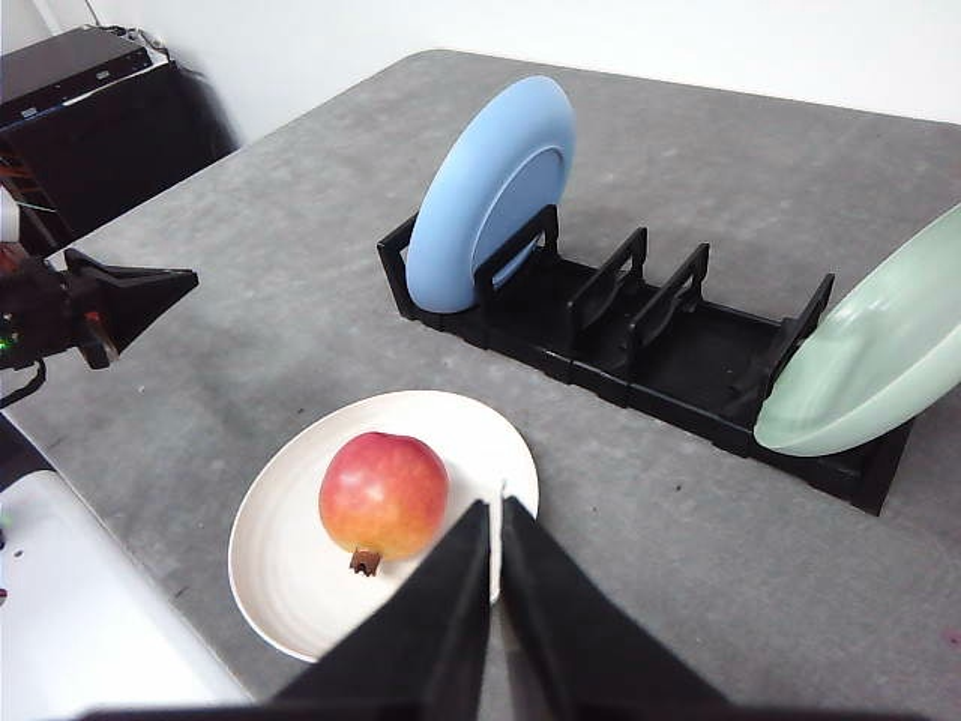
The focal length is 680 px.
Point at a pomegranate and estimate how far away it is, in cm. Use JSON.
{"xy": [383, 493], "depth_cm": 39.2}
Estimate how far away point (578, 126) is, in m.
0.819
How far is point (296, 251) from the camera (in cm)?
72.6
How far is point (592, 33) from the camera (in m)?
0.893
